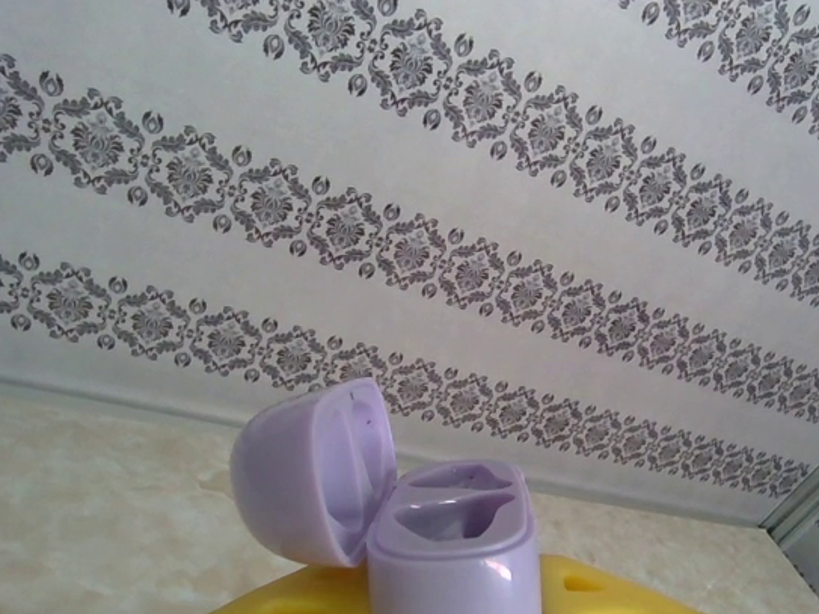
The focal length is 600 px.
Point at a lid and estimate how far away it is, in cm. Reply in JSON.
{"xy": [314, 459], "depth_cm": 6.7}
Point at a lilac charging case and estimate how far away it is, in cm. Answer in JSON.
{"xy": [429, 551], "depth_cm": 6.3}
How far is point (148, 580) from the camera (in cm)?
39.1
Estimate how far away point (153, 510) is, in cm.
43.3
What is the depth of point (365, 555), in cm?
7.4
